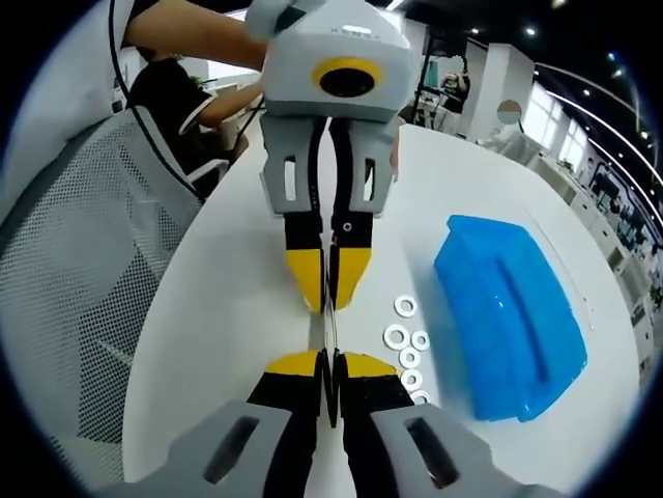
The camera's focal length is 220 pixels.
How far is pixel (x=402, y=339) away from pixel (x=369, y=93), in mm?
155 millimetres
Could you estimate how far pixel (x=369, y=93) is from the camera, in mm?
82 millimetres
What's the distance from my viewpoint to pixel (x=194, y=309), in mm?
141 millimetres
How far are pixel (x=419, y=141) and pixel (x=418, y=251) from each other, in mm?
419 millimetres
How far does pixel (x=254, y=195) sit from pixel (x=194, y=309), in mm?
155 millimetres
